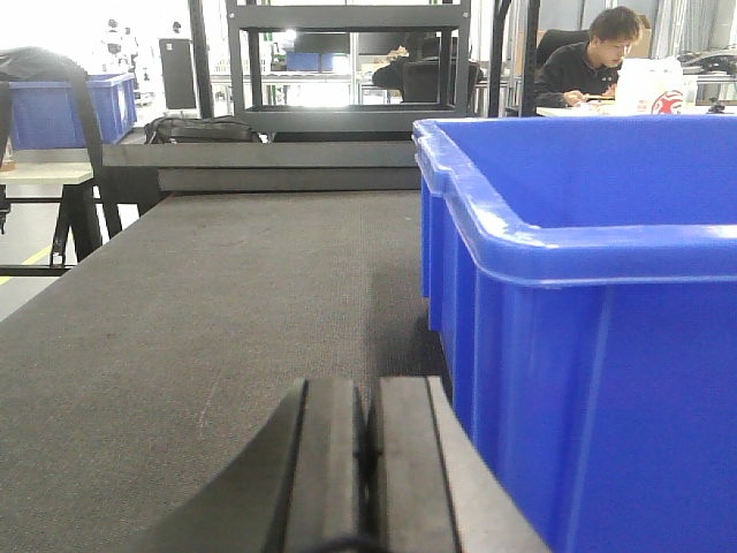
Depth ordering question: the spot at (313, 501) in front of the spot at (609, 392) relative to the camera? Return a boolean.
True

What's the as-the-crow-flies distance from the spot at (279, 478) to the blue bin @ (576, 301)? A rough figure will do.
Around 15cm.

So how far away from us is the spot at (731, 489) in this picture? A rough figure will do.
Maybe 23cm.

